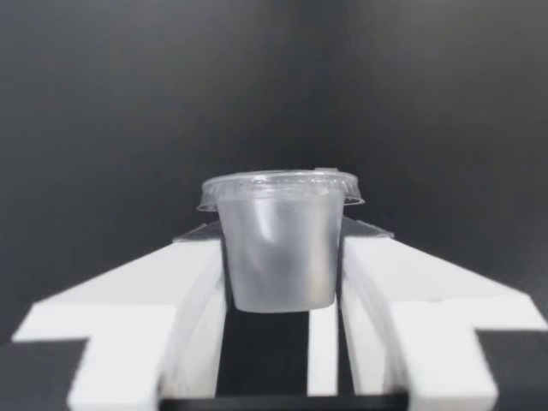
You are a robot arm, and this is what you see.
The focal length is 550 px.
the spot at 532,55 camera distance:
22.4 centimeters.
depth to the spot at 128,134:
20.9 centimeters.
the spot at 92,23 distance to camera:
23.1 centimeters.
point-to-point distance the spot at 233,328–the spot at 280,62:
10.9 centimeters.
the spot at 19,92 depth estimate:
21.7 centimeters.
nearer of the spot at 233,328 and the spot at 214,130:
The spot at 233,328.
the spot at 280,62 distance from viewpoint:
22.2 centimeters.
